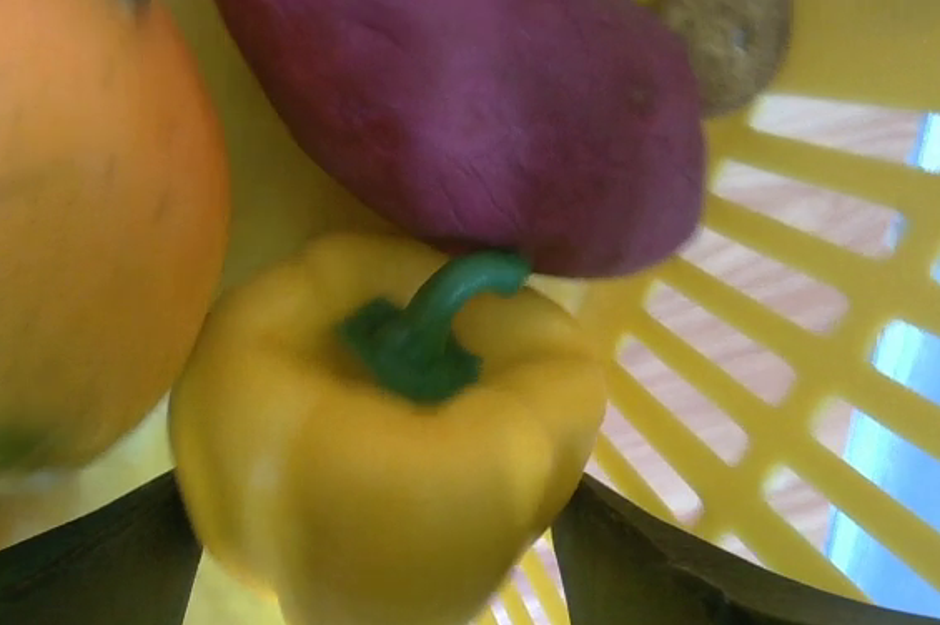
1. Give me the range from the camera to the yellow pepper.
About 10cm.
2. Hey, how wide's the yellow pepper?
About 7cm.
